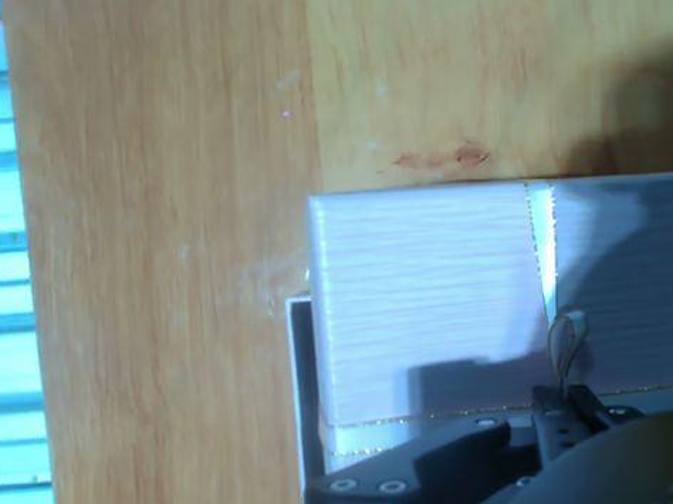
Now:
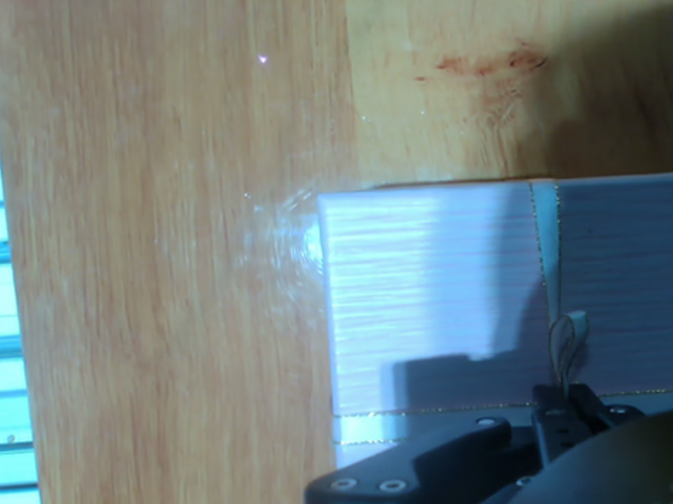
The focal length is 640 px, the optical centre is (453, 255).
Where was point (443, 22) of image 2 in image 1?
[399, 124]
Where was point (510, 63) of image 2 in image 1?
[457, 158]
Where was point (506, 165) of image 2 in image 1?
hidden
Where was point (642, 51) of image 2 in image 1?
[572, 147]
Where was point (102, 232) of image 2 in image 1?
[111, 304]
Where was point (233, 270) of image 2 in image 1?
[220, 336]
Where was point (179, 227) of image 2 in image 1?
[175, 300]
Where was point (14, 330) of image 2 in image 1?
[38, 387]
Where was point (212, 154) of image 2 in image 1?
[203, 238]
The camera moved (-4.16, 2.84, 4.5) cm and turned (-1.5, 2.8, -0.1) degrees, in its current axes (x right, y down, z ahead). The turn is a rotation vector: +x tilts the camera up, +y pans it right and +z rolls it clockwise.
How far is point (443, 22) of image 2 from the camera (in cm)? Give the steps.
Same point in image 1: (399, 124)
Lens distortion: small
Without the rotation = (399, 124) rotated by (1.5, -2.8, 0.1) degrees = (367, 106)
Disparity in y = 106 − 22 = 84 px
Pixels from centre = 106 − 255 = -149 px
Depth = (focal length × move down − pixels from centre × move ahead) ÷ disparity = (640 × 2.84 − (-149) × 4.5) ÷ 84 = (1817.6 − (-670.5)) ÷ 84 = 2488.1 ÷ 84 = 29.6 cm
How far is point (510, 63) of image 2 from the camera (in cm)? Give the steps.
Same point in image 1: (457, 158)
Lens distortion: small
Without the rotation = (457, 158) rotated by (1.5, -2.8, 0.1) degrees = (426, 141)
Disparity in x = 426 − 510 = -84 px
Pixels from centre = 426 − 453 = -27 px
Depth = (focal length × move right − pixels from centre × move ahead) ÷ disparity = (640 × (-4.16) − (-27) × 4.5) ÷ (-84) = (-2662.4 − (-121.5)) ÷ (-84) = -2540.9 ÷ (-84) = 30.2 cm
